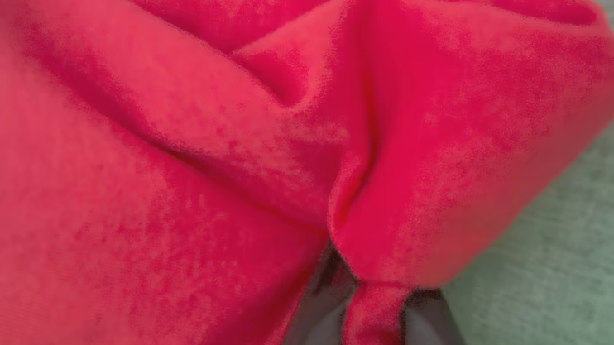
Could you estimate how far the point at (533, 336) is from the camera? A rough figure will do.
Approx. 7cm.
How far off is the point at (612, 195) from whoever took this picture? A rough figure will do.
Approx. 7cm.
What's the as-the-crow-flies distance from the point at (547, 316) to the point at (501, 293)? A rough figure will do.
Approx. 1cm.
i need the depth for the point at (519, 307)
A rough figure will do.
Approx. 8cm.
So how far away from us is the point at (567, 320) in this picture? A rough figure will do.
Approx. 7cm.
Estimate how far the point at (519, 307) lies from the point at (612, 195) in the physical scene. A rough figure will do.
Approx. 3cm.
